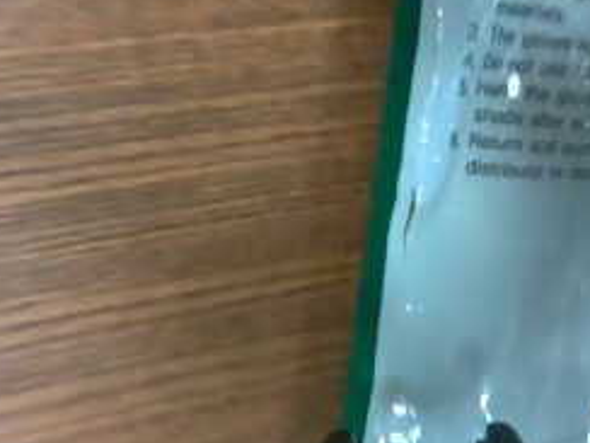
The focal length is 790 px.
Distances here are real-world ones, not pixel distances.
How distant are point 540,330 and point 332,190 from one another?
1.49 inches

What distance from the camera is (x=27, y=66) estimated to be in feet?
0.33

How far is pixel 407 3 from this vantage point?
104 millimetres

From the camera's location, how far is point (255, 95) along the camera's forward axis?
0.11 metres

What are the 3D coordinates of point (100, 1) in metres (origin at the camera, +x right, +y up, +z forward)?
(-0.023, 0.027, 0.100)

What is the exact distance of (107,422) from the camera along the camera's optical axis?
121mm

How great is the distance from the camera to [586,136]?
0.11 metres

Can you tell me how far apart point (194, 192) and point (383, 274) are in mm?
29

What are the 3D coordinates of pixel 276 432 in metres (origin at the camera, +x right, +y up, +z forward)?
(-0.002, -0.033, 0.126)

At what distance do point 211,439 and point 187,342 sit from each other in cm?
1.7

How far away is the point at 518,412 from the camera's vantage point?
120mm

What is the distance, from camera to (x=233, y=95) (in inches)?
4.18

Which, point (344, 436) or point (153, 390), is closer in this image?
point (344, 436)

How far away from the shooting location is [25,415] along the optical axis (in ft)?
0.39

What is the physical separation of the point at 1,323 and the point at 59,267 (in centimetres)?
1.1

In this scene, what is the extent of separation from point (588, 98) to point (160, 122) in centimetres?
5.8

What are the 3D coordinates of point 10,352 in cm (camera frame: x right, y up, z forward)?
(-3.7, -1.7, 11.4)

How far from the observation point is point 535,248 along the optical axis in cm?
11.1

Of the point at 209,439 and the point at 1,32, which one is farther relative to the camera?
the point at 209,439

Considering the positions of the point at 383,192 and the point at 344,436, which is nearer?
the point at 344,436

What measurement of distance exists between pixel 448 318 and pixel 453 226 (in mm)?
14
